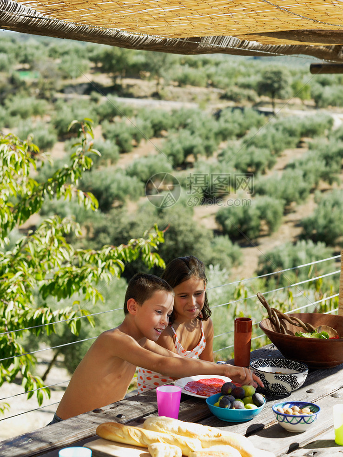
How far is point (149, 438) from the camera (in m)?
3.183
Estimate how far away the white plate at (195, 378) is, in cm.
361.6
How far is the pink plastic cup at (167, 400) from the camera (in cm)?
335.5
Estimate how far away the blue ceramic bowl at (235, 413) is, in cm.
335.8
